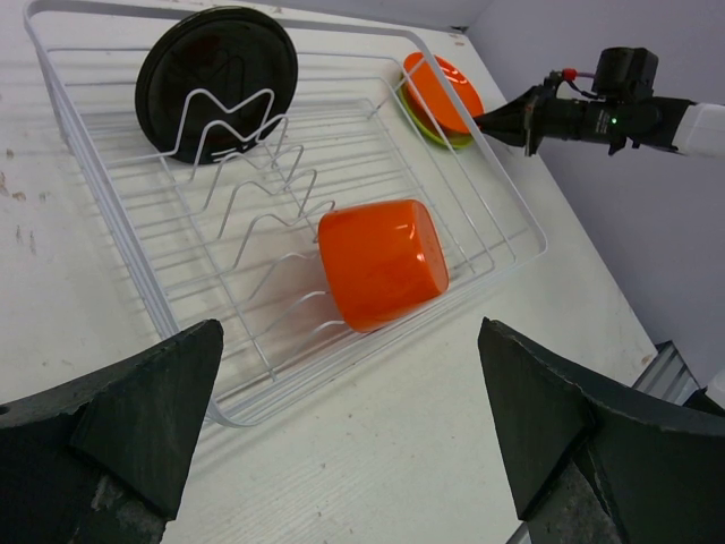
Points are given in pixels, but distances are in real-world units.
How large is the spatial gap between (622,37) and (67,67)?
2.622 ft

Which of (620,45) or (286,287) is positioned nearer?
(286,287)

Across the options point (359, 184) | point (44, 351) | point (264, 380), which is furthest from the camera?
point (359, 184)

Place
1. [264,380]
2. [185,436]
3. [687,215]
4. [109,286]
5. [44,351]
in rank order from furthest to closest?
[687,215]
[264,380]
[109,286]
[44,351]
[185,436]

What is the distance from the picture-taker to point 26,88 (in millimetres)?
369

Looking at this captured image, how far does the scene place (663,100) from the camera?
533 millimetres

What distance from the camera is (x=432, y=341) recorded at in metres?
0.50

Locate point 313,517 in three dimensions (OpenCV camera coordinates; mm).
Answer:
(-46, 195, 353)

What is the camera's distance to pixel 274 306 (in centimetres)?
41.0

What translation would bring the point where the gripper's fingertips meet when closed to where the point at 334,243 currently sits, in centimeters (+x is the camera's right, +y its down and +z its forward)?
(-2.0, -5.0, 20.4)

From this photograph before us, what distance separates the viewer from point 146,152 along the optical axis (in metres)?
0.41

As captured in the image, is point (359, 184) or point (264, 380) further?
point (359, 184)

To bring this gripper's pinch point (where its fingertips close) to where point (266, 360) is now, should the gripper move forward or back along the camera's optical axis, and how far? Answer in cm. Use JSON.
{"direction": "forward", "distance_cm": 23.3}

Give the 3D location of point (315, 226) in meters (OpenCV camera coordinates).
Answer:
(-0.058, -0.053, 0.475)

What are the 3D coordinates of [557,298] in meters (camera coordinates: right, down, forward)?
(0.288, 0.035, 0.674)

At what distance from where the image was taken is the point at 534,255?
0.69 meters

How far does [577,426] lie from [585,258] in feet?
2.55

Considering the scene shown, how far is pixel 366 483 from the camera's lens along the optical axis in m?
0.39

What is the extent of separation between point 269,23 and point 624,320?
722 mm

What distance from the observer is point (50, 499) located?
72 millimetres

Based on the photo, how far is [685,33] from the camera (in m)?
0.67

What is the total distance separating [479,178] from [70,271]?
0.56 m

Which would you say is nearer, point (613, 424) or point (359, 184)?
point (613, 424)

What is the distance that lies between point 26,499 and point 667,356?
3.073 ft

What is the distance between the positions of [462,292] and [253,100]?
12.87 inches

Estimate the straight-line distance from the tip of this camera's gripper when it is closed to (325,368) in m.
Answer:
0.27

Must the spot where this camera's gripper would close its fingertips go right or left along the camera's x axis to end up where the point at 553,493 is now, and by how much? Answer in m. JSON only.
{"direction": "right", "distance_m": 0.045}
